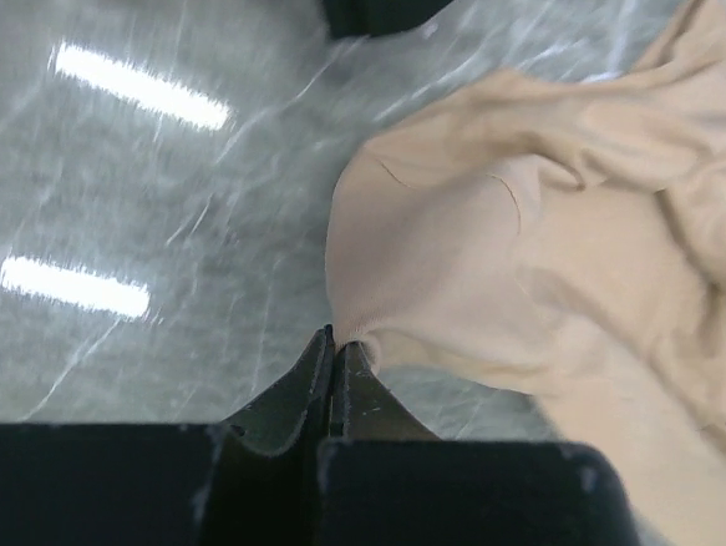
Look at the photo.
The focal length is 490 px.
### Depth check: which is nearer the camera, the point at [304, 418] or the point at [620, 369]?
That's the point at [304, 418].

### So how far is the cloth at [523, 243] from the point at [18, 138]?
Somewhere around 29.8 cm.

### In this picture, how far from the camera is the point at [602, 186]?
Approximately 35.7 cm.

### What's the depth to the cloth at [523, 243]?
Somewhere near 32.0 cm.

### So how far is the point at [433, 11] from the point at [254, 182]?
14.1 cm or so.

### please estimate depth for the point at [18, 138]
25.3 cm from the camera.

